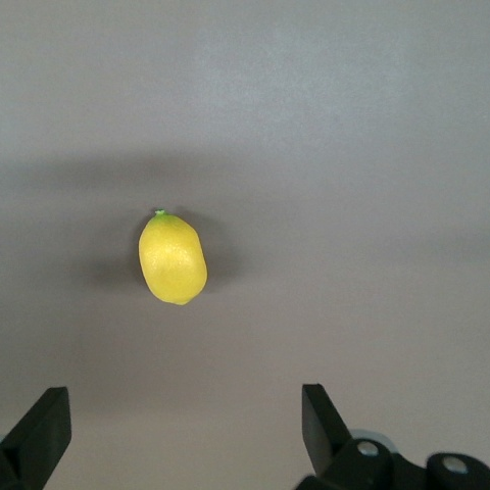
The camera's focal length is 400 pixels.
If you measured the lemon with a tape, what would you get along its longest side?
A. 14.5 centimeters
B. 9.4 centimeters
B

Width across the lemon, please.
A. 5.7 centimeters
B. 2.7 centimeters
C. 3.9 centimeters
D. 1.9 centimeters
A

